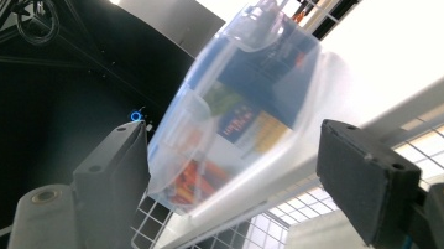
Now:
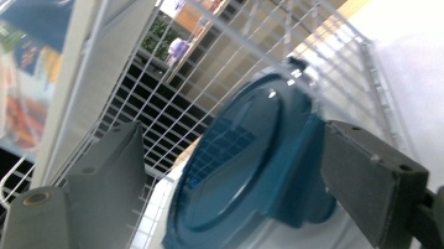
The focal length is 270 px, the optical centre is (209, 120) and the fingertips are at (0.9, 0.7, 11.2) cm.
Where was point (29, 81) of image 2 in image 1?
[225, 147]
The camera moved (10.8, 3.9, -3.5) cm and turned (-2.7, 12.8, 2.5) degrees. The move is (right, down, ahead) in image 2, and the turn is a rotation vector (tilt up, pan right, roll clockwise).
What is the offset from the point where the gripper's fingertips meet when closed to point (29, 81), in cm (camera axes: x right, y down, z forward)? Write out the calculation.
Match in image 1: (225, 147)
Lens distortion: small
Corrected for the turn = (225, 147) rotated by (2.7, -12.8, -2.5) degrees = (165, 135)
Parallax in x = 165 − 29 = 136 px
Pixels from centre = 165 − 209 = -44 px
Depth = (focal length × move right − pixels from centre × move ahead) ÷ parallax = (270 × 10.8 − (-44) × (-3.5)) ÷ 136 = (2916 − 154) ÷ 136 = 2762 ÷ 136 = 20.3 cm
Right of the camera ≈ -13.7 cm
Down from the camera ≈ -3.0 cm
Offset = (right, down, depth) − fingertips = (-13.7, -3.0, 20.3) − (0.9, 0.7, 11.2) = (-14.6, -3.7, 9.1) cm
Between the fingers? no
